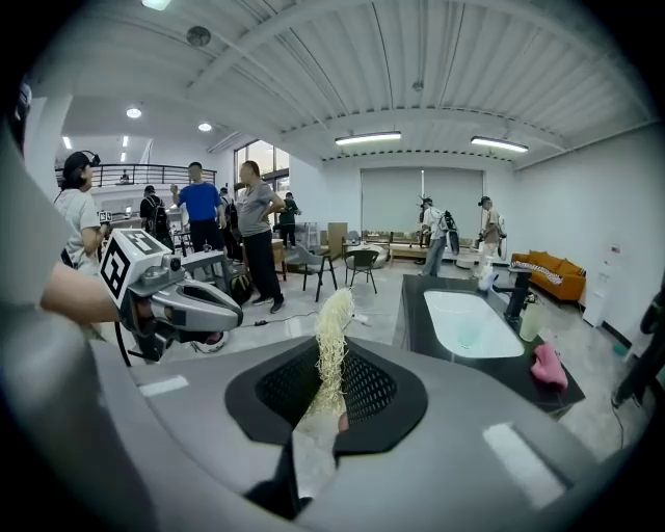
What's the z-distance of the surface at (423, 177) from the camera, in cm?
363.9

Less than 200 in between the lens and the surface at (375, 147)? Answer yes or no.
Yes.

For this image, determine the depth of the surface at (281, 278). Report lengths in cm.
289.6

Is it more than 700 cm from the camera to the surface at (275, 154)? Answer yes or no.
No.

